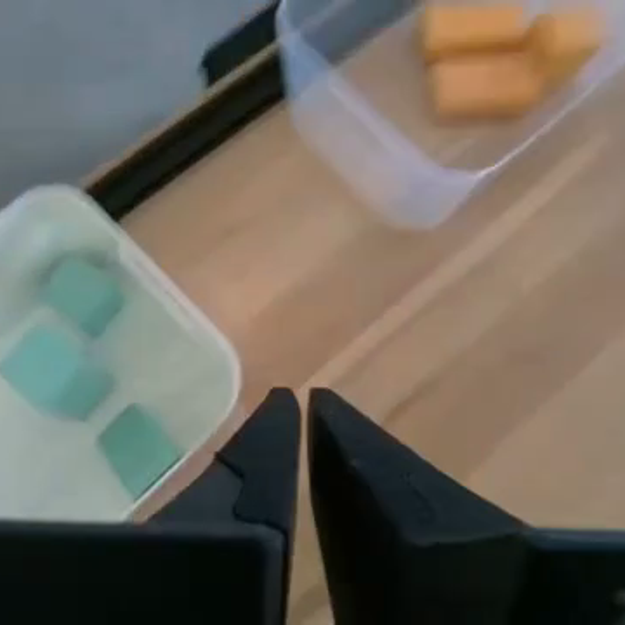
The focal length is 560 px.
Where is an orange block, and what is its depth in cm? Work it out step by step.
Pixel: (462, 28)
Endpoints: (424, 32), (526, 32)
Size in the image = 526 − 424 = 102 px
True size ≈ 6.4 cm
Distance from the camera = focal length × true size / size in the image = 560 × 6.4 / 102 = 35.1 cm
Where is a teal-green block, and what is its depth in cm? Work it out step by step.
Pixel: (138, 448)
Endpoints: (115, 470), (159, 426)
Size in the image = √((159 − 115)² + (470 − 426)²) = 62 px
True size ≈ 3.1 cm
Distance from the camera = focal length × true size / size in the image = 560 × 3.1 / 62 = 28.0 cm
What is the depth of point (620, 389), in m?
0.303
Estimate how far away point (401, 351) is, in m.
0.313
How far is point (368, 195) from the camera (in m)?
0.339
